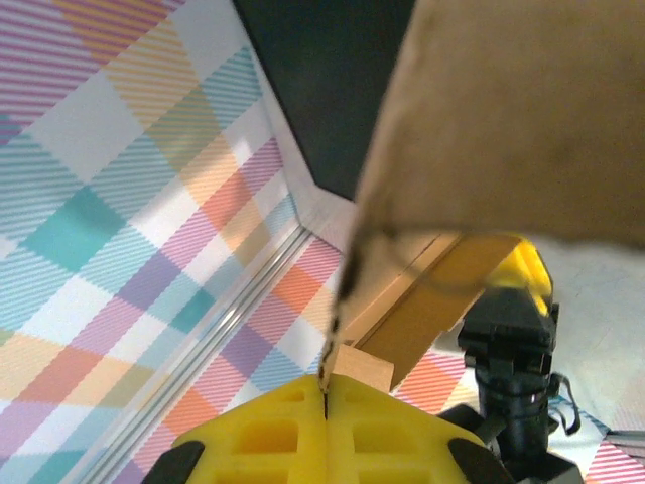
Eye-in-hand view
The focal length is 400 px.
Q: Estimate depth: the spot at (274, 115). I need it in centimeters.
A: I'd estimate 59.0cm.
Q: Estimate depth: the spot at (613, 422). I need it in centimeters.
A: I'd estimate 65.6cm.
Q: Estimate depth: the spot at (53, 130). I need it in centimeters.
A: I'd estimate 36.4cm.
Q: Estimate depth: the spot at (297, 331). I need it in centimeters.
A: I'd estimate 87.2cm.
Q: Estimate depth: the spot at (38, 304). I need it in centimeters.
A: I'd estimate 45.7cm.
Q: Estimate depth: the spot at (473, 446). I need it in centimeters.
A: I'd estimate 6.0cm.
